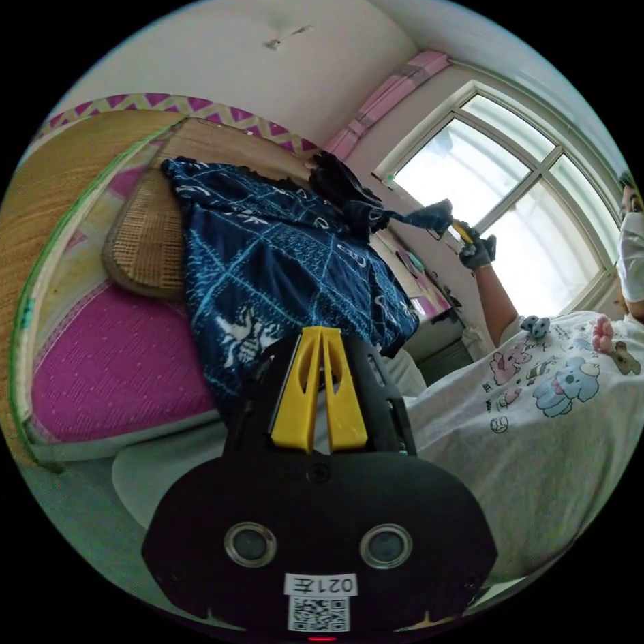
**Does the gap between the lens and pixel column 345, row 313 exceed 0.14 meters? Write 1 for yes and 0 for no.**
1

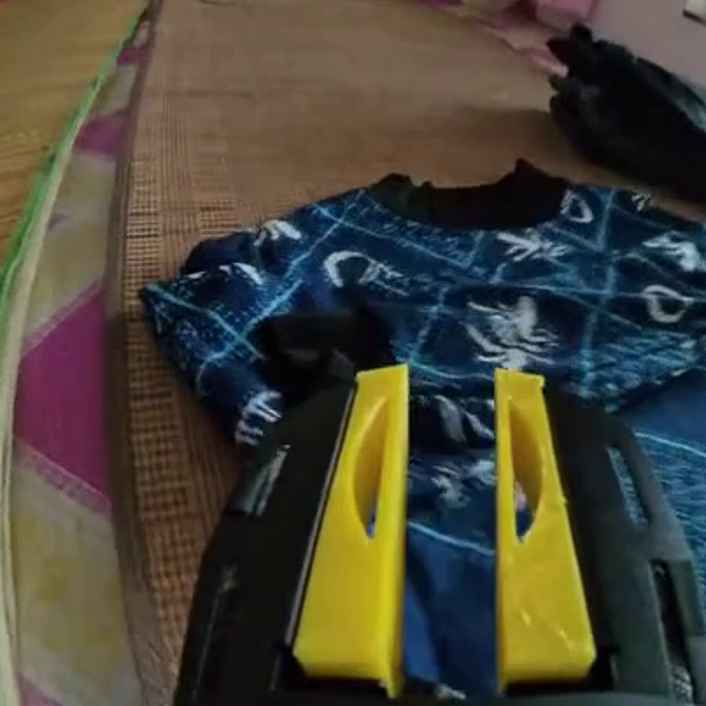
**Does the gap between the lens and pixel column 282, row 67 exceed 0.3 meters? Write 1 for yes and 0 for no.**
1

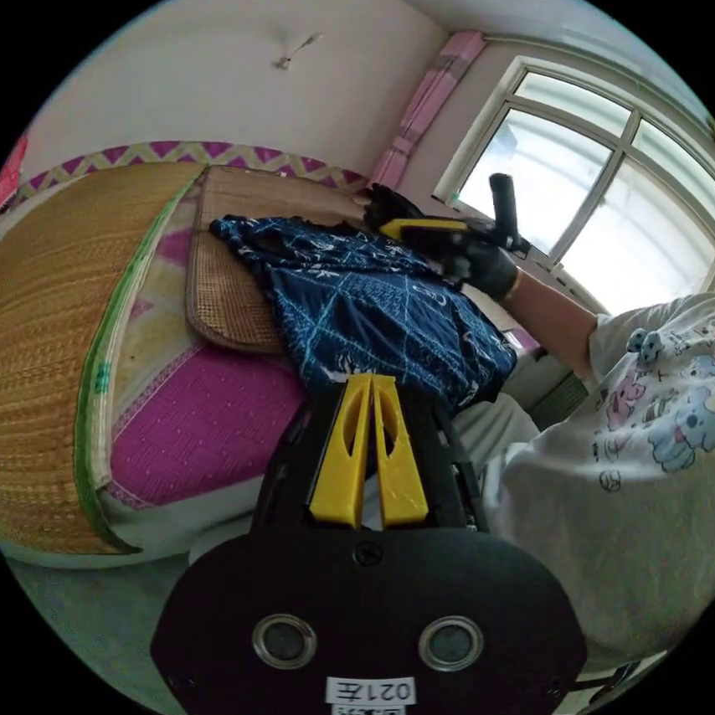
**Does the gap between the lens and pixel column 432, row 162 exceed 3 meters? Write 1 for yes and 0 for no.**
0

